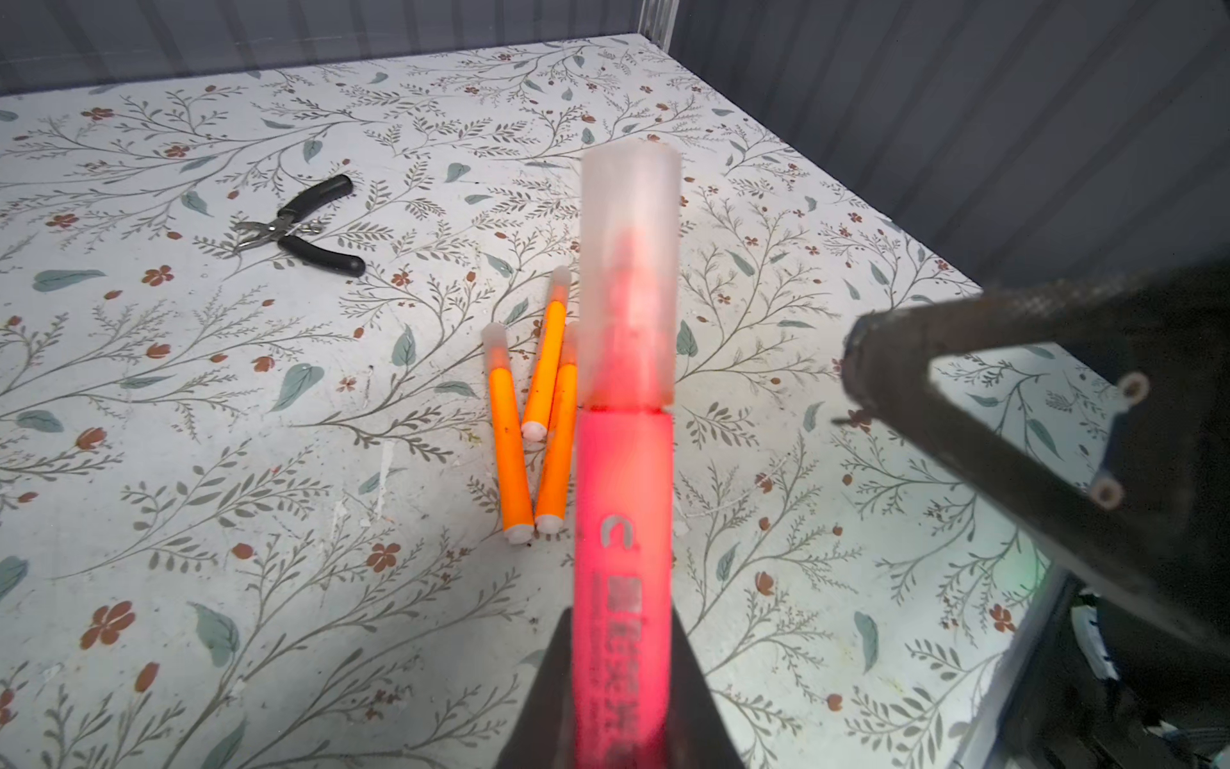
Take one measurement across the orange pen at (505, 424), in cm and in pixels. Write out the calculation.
True size ≈ 13.6 cm
Edges: (493, 323), (520, 543)
Size in the image = √((520 - 493)² + (543 - 323)²) = 222 px
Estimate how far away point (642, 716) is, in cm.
6.2
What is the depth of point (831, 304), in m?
0.378
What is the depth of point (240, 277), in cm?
28.6
